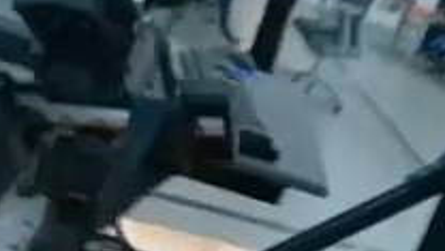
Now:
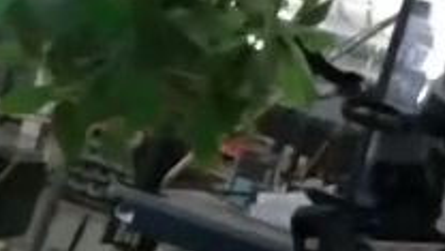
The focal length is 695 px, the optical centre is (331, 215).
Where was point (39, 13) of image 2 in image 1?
out of view
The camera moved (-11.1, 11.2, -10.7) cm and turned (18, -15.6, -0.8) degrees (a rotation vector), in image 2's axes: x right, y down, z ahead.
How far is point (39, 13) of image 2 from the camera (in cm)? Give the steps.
Match in image 1: out of view, so can't triangulate
Estimated depth ~ 38.3 cm
